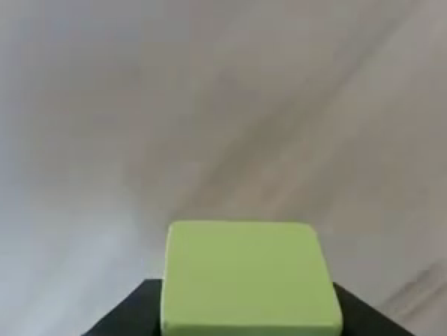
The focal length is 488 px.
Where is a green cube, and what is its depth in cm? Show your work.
Location: (249, 322)
Endpoints: (161, 328), (341, 328)
Size in the image = 341 - 161 = 180 px
True size ≈ 3.0 cm
Distance from the camera = focal length * true size / size in the image = 488 * 3.0 / 180 = 8.1 cm
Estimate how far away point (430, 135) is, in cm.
12.4
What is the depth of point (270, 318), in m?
0.079
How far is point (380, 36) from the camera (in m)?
0.115
